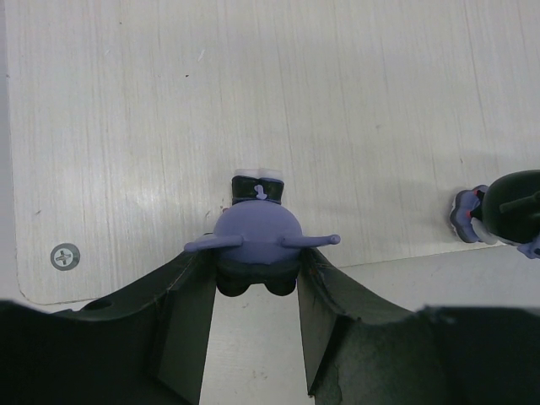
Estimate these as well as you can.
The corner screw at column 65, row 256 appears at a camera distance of 145 millimetres.
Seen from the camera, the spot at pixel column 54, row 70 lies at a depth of 153 millimetres.
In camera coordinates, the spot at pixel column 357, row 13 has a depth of 179 millimetres.
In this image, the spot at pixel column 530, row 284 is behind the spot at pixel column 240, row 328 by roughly 85 millimetres.
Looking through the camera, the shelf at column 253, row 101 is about 166 millimetres away.
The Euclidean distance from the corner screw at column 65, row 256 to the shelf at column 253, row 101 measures 113 millimetres.
